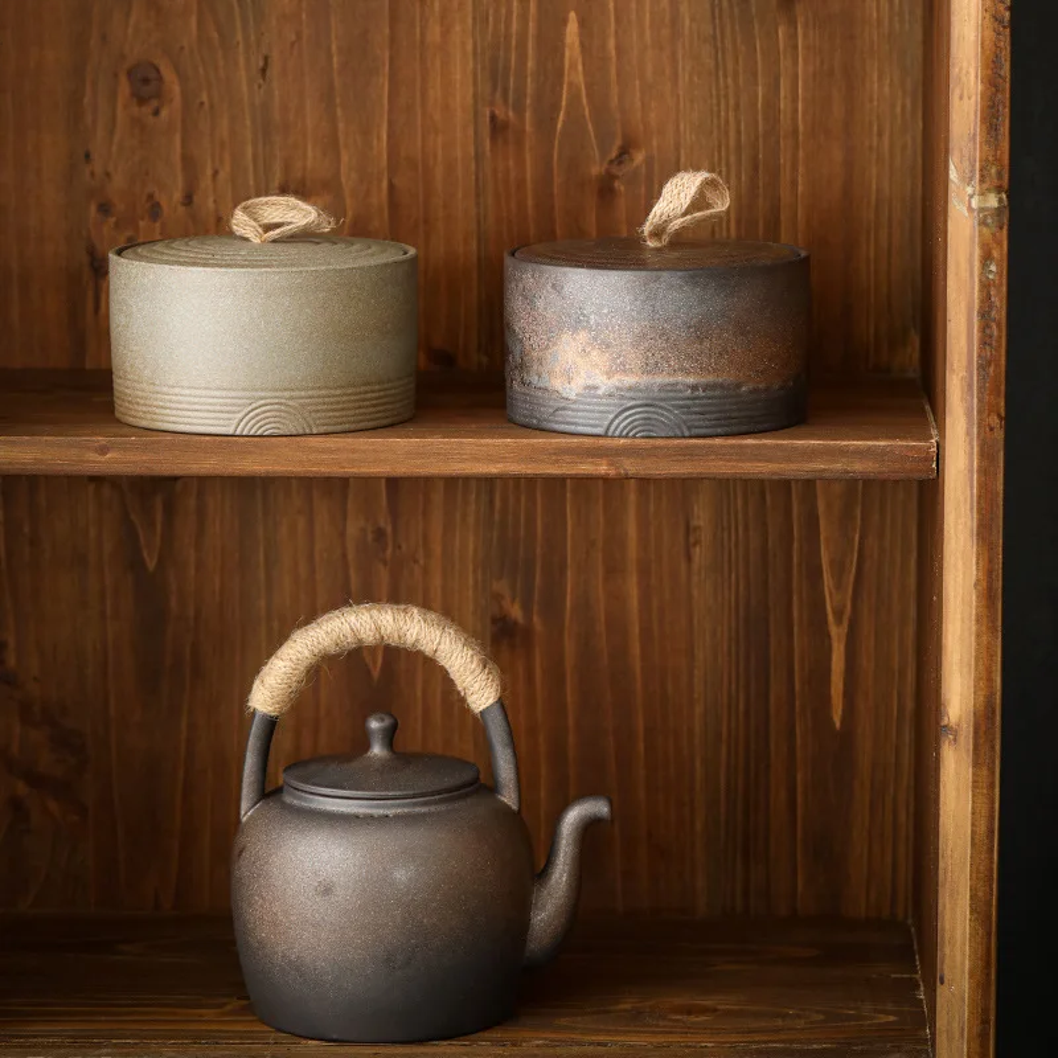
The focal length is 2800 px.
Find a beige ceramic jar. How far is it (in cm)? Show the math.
Pixel: (263, 333)
Opposite edges: (113, 333), (417, 333)
Apparent span = 417 - 113 = 304 px
True span ≈ 14.4 cm
Distance from the camera = focal length * true span / apparent span = 2800 * 14.4 / 304 = 132.6 cm
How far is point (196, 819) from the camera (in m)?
1.543
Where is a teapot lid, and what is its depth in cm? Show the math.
Pixel: (381, 771)
Opposite edges: (283, 771), (476, 770)
Apparent span = sqrt((476 - 283)^2 + (771 - 770)^2) = 193 px
True span ≈ 9.4 cm
Distance from the camera = focal length * true span / apparent span = 2800 * 9.4 / 193 = 136.4 cm
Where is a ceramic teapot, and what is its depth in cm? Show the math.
Pixel: (390, 858)
Opposite edges: (374, 605), (402, 1041)
Apparent span = sqrt((402 - 374)^2 + (1041 - 605)^2) = 437 px
True span ≈ 21.0 cm
Distance from the camera = focal length * true span / apparent span = 2800 * 21.0 / 437 = 134.6 cm
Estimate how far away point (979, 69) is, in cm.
120.0
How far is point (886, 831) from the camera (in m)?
1.526
